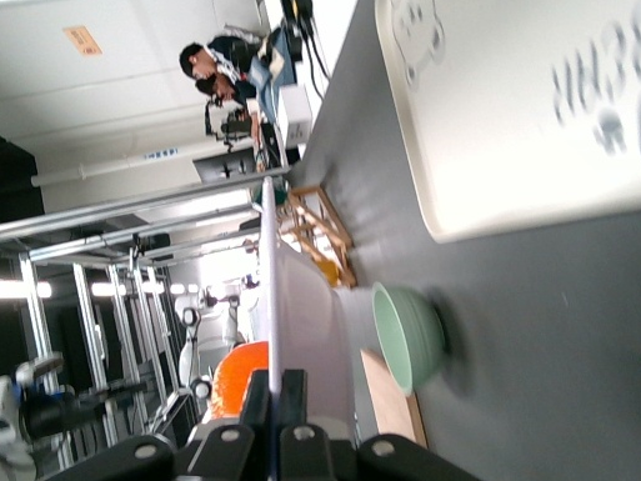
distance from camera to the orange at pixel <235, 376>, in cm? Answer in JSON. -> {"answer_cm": 21.1}
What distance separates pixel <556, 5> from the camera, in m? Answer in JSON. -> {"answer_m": 0.271}
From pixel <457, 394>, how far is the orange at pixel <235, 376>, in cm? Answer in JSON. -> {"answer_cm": 41.8}
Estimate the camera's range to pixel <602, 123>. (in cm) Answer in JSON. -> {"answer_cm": 25.6}
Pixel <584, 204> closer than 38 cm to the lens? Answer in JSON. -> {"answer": true}
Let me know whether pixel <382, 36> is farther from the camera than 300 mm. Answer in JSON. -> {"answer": true}
